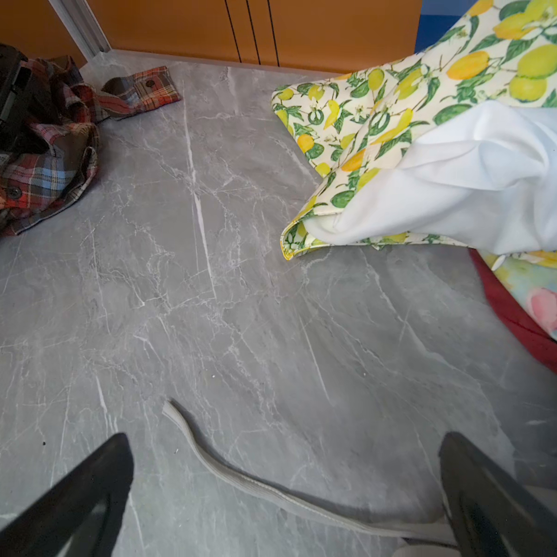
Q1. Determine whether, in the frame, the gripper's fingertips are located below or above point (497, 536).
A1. In the frame, the gripper's fingertips are above point (497, 536).

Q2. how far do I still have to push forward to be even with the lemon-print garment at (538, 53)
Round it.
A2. About 16 cm along the axis.

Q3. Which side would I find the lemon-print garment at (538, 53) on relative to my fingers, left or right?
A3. Going by the photo, right.

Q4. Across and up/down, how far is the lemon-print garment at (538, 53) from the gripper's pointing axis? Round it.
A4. You'd move 16 cm to the right and 11 cm up.

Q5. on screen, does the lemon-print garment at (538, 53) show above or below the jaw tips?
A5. The lemon-print garment at (538, 53) appears above the jaw tips in the 2D image.

